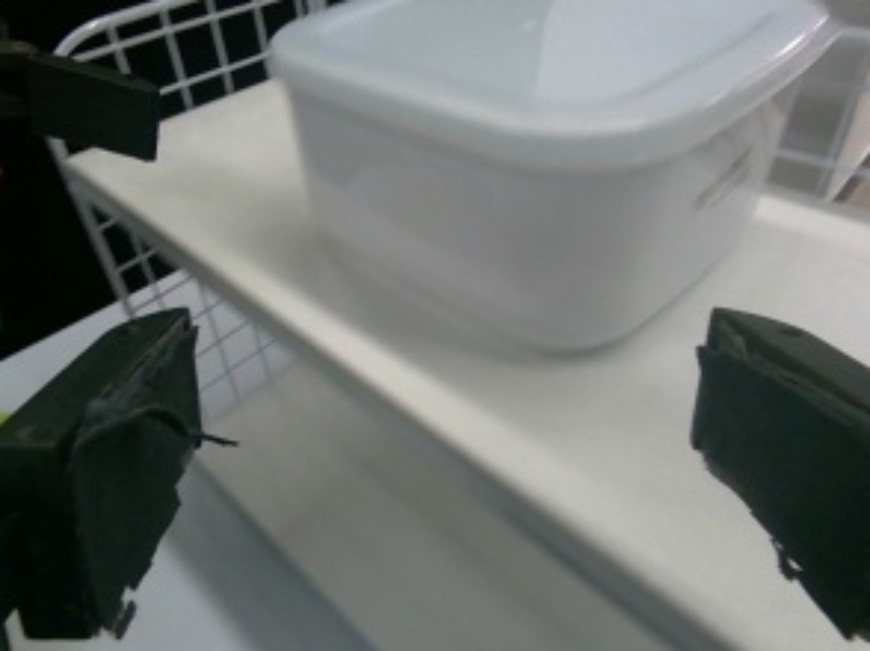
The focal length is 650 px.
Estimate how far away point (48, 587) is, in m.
0.07
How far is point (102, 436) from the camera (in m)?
0.07
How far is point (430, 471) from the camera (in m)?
0.36
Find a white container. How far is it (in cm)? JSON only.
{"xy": [540, 113], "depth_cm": 12.3}
